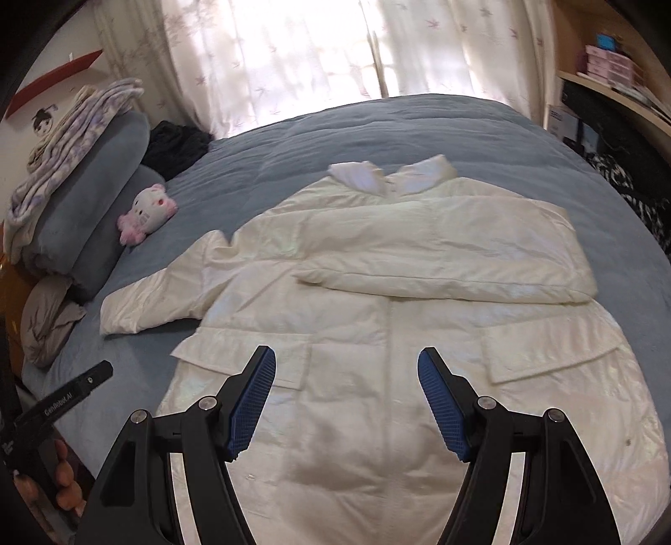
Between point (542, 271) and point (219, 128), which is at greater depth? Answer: point (219, 128)
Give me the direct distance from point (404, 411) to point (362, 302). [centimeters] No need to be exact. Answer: 15cm
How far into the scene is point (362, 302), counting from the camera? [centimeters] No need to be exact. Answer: 34cm
